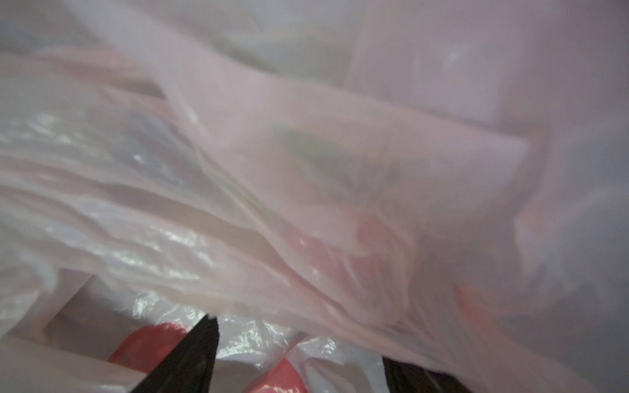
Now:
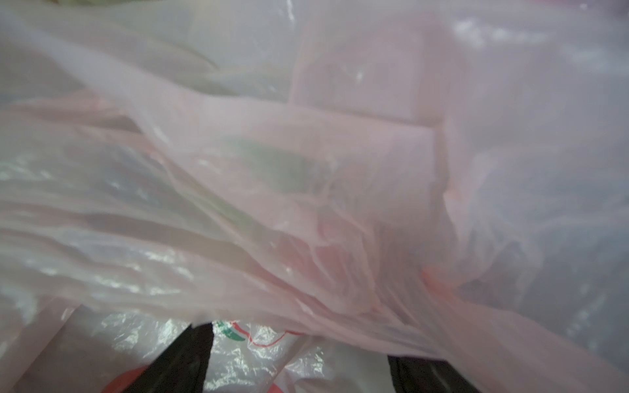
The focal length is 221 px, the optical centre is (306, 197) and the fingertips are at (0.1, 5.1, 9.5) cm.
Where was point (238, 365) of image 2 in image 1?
[252, 337]
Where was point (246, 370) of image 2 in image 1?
[259, 342]
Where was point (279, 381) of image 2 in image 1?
[290, 356]
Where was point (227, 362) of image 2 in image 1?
[242, 332]
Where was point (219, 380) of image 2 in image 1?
[233, 348]
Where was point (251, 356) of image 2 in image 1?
[265, 330]
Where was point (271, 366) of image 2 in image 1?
[283, 341]
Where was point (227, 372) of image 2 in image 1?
[241, 341]
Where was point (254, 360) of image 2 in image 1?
[267, 333]
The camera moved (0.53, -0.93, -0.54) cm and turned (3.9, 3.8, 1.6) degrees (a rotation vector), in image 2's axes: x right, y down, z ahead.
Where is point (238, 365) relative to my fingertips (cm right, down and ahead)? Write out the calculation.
Same point in image 1: (252, 337)
Lens distortion: small
Without the rotation = (252, 337) rotated by (-3.9, -3.8, -1.6) degrees = (238, 364)
Shift in y = 364 - 365 = -1 px, too small to triangulate
Depth by eye ~ 14.2 cm
Right of the camera ~ -4.4 cm
Down from the camera ~ 10.1 cm
Offset = (right, down, depth) - fingertips = (-4.4, 10.1, 14.2) - (0.1, 5.1, 9.5) = (-4.5, 5.0, 4.7) cm
Between the fingers? no
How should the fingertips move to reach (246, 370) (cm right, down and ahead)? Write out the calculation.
Same point in image 1: (259, 342)
Lens distortion: small
Without the rotation = (259, 342) rotated by (-3.9, -3.8, -1.6) degrees = (245, 369)
Shift in x = 245 - 246 = -1 px, too small to triangulate
Depth by eye ~ 14.2 cm
Right of the camera ~ -3.9 cm
Down from the camera ~ 10.4 cm
Offset = (right, down, depth) - fingertips = (-3.9, 10.4, 14.2) - (0.1, 5.1, 9.5) = (-4.0, 5.3, 4.7) cm
Between the fingers? no
